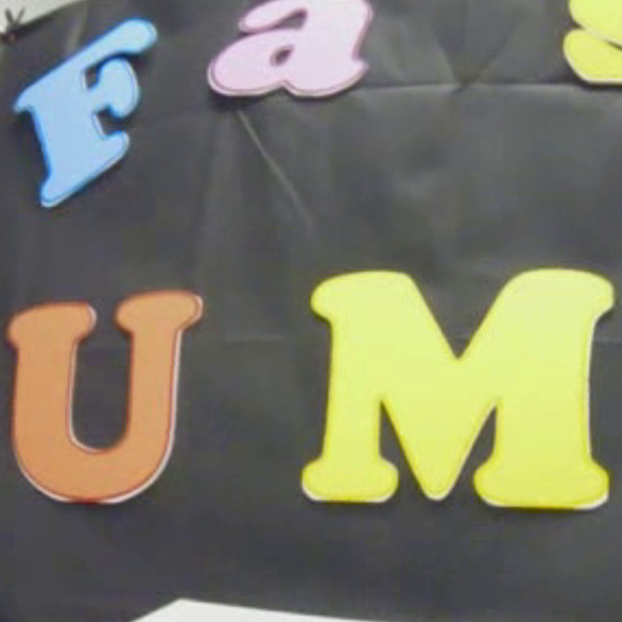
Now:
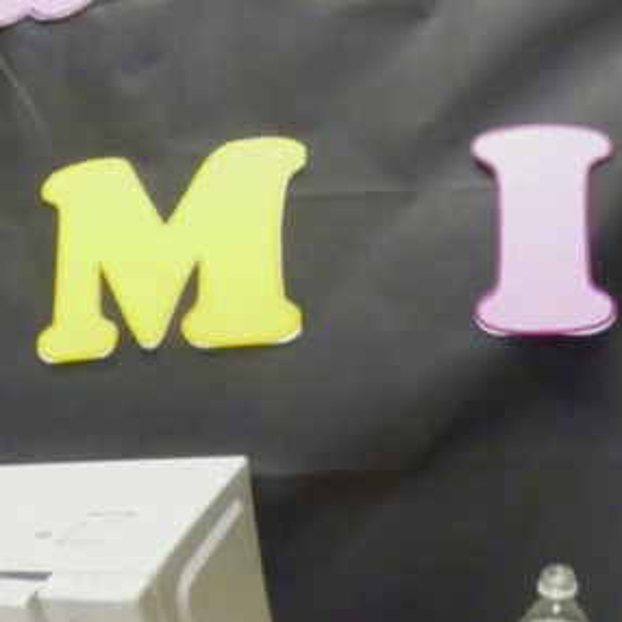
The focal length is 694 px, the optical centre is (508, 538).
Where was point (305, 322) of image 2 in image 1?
[613, 488]
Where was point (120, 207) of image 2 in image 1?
[405, 332]
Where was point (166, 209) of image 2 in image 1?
[458, 341]
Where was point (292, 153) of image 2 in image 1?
[599, 292]
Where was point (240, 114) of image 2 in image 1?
[537, 238]
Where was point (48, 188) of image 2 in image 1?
[319, 297]
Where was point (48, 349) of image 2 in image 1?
[316, 484]
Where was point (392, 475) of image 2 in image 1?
out of view
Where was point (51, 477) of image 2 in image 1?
out of view
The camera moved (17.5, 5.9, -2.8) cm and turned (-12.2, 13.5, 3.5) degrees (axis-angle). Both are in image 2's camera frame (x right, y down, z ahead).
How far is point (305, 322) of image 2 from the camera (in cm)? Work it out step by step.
Match in image 1: (613, 488)
Lens distortion: too large to triangulate
Estimated depth: about 76.5 cm
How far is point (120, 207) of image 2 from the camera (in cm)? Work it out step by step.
Match in image 1: (405, 332)
Lens distortion: too large to triangulate
Estimated depth: about 67.7 cm
